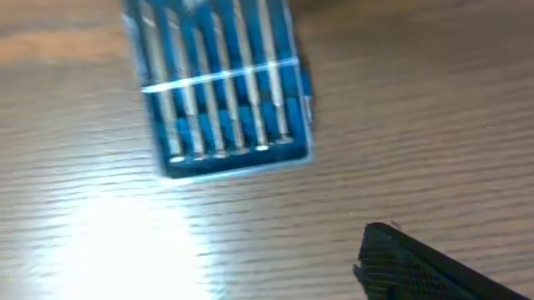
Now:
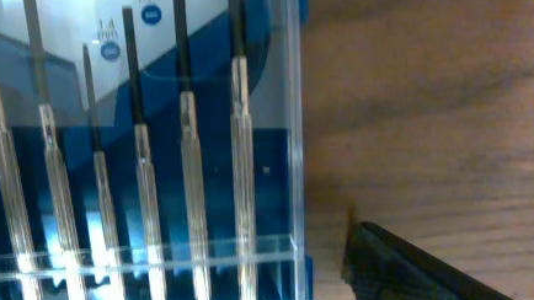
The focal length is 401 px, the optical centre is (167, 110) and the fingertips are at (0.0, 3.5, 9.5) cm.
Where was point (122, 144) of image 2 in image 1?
[207, 23]
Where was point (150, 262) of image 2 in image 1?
[224, 73]
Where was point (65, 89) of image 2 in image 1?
[180, 7]
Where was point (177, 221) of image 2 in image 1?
[237, 58]
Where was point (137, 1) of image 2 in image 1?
out of view
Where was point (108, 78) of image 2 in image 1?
out of view
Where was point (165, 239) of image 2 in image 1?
[231, 65]
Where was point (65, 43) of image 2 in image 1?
out of view
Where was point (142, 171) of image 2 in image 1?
[216, 34]
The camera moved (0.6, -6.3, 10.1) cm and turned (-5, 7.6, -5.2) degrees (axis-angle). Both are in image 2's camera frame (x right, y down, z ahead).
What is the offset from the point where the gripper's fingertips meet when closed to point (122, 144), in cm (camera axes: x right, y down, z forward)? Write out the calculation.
Match in image 1: (207, 23)
Lens distortion: small
With the camera's turn undone = (207, 23) rotated by (5, -7.6, 5.2) degrees = (163, -12)
Shift in y = -12 - 144 = -156 px
Pixels from centre = -12 - 110 = -122 px
Depth = (focal length * move down - pixels from centre * move ahead) / shift = (401 * (-6.3) - (-122) * 10.1) / (-156) = (-2526.3 - (-1232.2)) / (-156) = -1294.1 / (-156) = 8.3 cm
Right of the camera = (x - centre x) * depth / focal length = (122 - 167) * 8.3 / 401 = -0.9 cm
Down from the camera = (y - centre y) * depth / focal length = (144 - 110) * 8.3 / 401 = 0.7 cm
From the fingertips = (right, down, depth) - fingertips = (-0.9, 0.7, 8.3) - (0.0, 3.5, 9.5) = (-0.9, -2.8, -1.2) cm
Is that point where the fingertips would close? no
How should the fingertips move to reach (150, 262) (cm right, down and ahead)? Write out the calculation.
Match in image 1: (224, 73)
Lens distortion: small
With the camera's turn undone = (224, 73) rotated by (5, -7.6, 5.2) degrees = (176, 41)
Shift in y = 41 - 262 = -221 px
Pixels from centre = 41 - 110 = -69 px
Depth = (focal length * move down - pixels from centre * move ahead) / shift = (401 * (-6.3) - (-69) * 10.1) / (-221) = (-2526.3 - (-696.9)) / (-221) = -1829.4 / (-221) = 8.3 cm
Right of the camera = (x - centre x) * depth / focal length = (150 - 167) * 8.3 / 401 = -0.4 cm
Down from the camera = (y - centre y) * depth / focal length = (262 - 110) * 8.3 / 401 = 3.1 cm
From the fingertips = (right, down, depth) - fingertips = (-0.4, 3.1, 8.3) - (0.0, 3.5, 9.5) = (-0.4, -0.4, -1.2) cm
Is that point where the fingertips would close? yes
